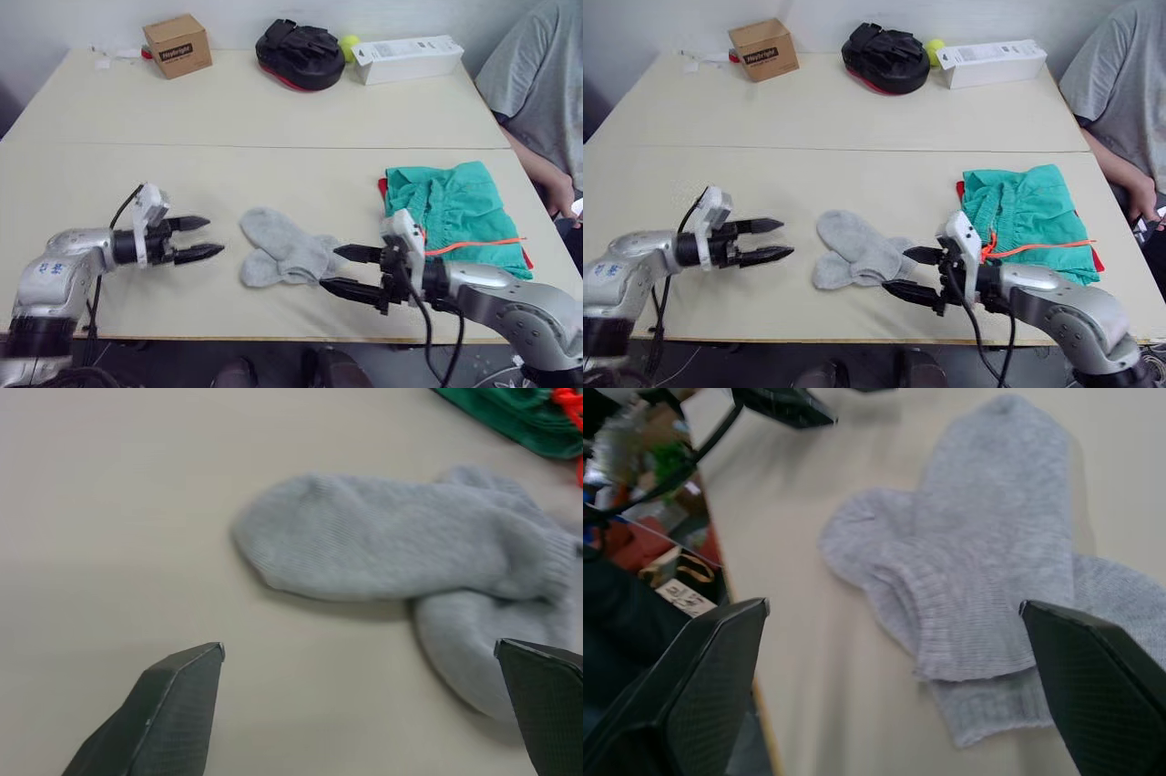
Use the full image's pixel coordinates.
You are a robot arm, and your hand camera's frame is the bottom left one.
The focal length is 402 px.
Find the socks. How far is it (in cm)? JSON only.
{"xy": [407, 555], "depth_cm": 17.5}
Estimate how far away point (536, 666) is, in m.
0.08
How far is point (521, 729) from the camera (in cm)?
8.8
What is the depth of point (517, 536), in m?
0.18
